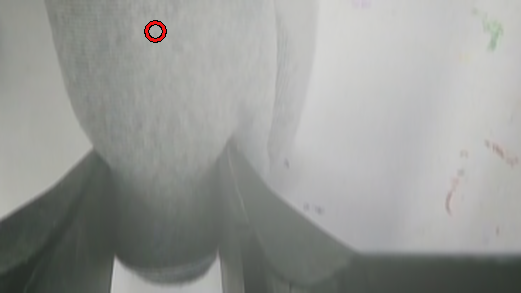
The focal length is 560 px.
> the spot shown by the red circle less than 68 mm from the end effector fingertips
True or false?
True
